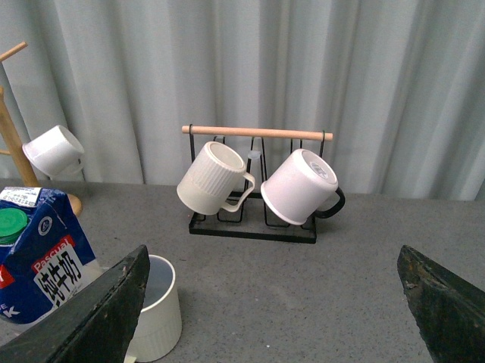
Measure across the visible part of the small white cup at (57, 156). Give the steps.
Real size ≈ 8.0 cm
Edges: (44, 133), (67, 173)
Size in the image = √((67 - 44)² + (173 - 133)²) = 46 px
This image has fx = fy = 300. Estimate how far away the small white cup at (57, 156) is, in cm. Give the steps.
Depth = focal length · real size / size in the image = 300 · 8.0 / 46 = 52.2 cm
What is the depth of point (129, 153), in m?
0.661
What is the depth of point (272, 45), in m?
0.551
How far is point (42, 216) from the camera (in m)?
0.216
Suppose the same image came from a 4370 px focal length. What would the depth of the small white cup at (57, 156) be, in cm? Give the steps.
Depth = focal length · real size / size in the image = 4370 · 8.0 / 46 = 760.0 cm
